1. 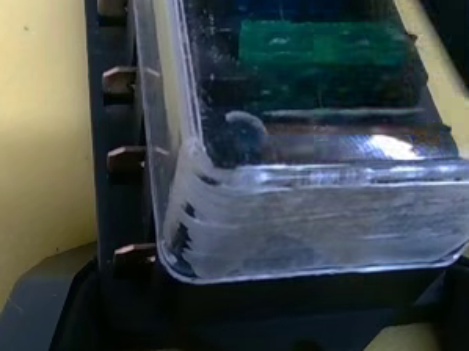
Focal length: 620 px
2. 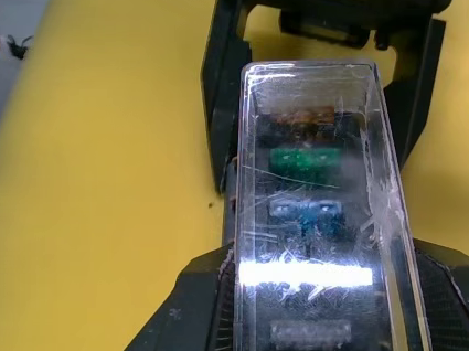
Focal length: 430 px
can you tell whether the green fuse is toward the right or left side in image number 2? right
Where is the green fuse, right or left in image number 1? right
